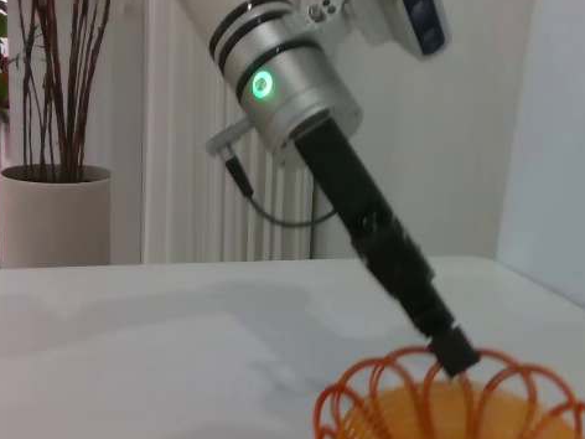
<question>Please tell me the depth of the spot at pixel (27,249) as seen from the camera.
[A] 6.4 ft
[B] 9.1 ft</question>
<answer>A</answer>
<question>delta depth the spot at pixel (294,186) vs the spot at pixel (382,66)?
[A] 3.7 ft
[B] 1.2 ft
[C] 1.8 ft
[D] 2.6 ft</question>
<answer>B</answer>
<question>Range to the spot at pixel (569,242)?
[A] 5.1 ft
[B] 2.4 ft
[C] 22.2 ft
[D] 10.6 ft</question>
<answer>B</answer>
<question>Given the spot at pixel (286,187) and the spot at pixel (35,339), return the one closer to the camera.
[A] the spot at pixel (35,339)
[B] the spot at pixel (286,187)</question>
<answer>A</answer>
<question>Find the distance between the spot at pixel (382,66) and the spot at pixel (286,187).
[A] 3.4 ft
[B] 2.3 ft
[C] 1.5 ft</question>
<answer>C</answer>
<question>Is the camera more than 7 ft away from the spot at pixel (145,190)?
[A] No
[B] Yes</question>
<answer>A</answer>
